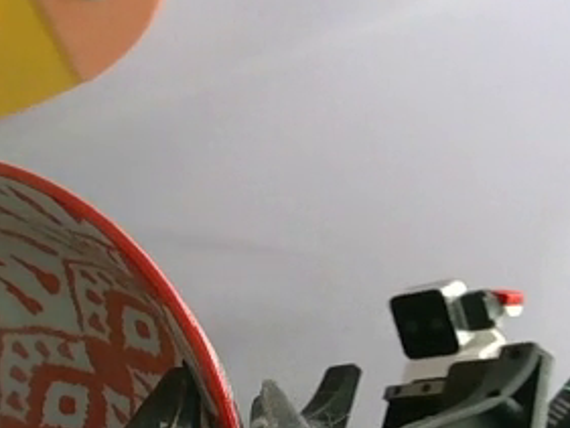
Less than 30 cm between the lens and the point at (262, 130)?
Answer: no
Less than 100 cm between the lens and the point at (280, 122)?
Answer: yes
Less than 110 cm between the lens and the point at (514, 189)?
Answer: yes
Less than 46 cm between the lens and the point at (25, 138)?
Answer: no
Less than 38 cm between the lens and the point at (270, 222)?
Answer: no
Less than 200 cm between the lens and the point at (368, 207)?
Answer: yes
